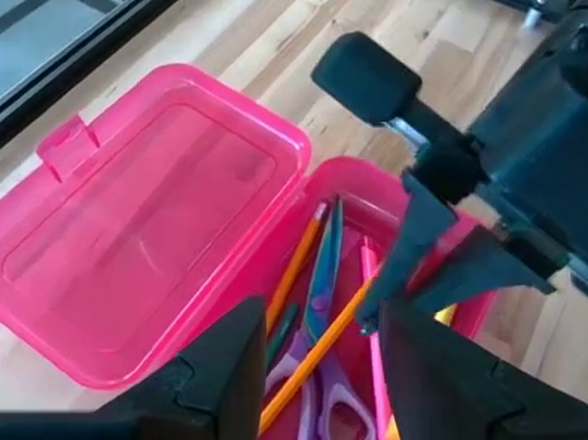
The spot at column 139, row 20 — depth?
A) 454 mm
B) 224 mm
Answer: A
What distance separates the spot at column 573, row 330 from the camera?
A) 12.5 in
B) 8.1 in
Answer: A
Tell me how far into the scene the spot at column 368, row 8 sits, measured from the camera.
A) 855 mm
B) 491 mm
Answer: B
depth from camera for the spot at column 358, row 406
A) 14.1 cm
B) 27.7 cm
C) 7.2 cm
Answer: B
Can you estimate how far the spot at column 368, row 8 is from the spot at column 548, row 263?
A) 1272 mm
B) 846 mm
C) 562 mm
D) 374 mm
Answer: D
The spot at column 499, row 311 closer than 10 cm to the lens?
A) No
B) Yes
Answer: A
